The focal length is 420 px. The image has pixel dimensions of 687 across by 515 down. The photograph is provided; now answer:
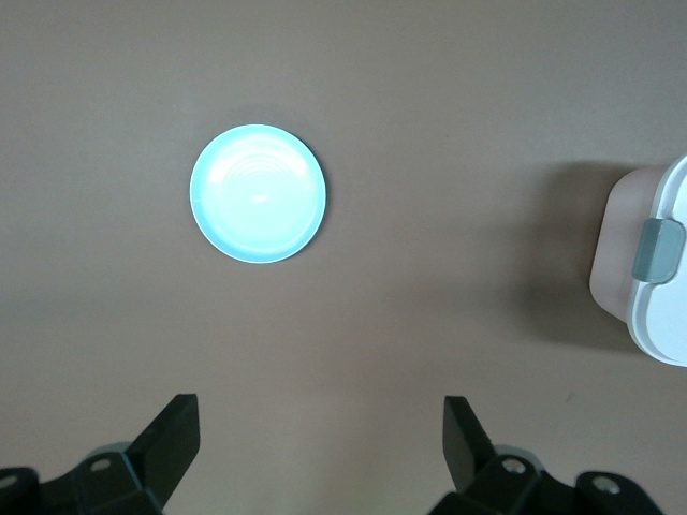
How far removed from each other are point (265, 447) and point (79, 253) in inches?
15.82

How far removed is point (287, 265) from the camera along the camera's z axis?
59.1 centimetres

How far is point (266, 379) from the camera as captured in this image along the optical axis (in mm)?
624

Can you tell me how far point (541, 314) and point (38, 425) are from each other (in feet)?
2.594

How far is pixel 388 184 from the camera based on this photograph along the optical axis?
0.566 meters

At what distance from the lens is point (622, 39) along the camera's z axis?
52.2cm

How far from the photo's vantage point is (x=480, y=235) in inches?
22.57

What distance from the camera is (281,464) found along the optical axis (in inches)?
25.56

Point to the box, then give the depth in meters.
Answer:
(655, 269), 0.418 meters

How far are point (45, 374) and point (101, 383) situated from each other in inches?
3.47

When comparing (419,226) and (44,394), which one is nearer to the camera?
(419,226)

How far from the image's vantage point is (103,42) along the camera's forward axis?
1.792 ft

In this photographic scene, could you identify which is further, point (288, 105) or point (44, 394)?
point (44, 394)

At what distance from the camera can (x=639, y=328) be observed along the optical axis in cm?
43.6

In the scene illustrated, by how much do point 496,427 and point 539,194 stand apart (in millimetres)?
349

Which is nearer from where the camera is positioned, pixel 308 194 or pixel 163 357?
pixel 308 194

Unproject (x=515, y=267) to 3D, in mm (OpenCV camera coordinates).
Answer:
(236, 8, 579)

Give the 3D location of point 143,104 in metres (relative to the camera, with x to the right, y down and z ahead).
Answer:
(-0.275, -0.213, 0.558)
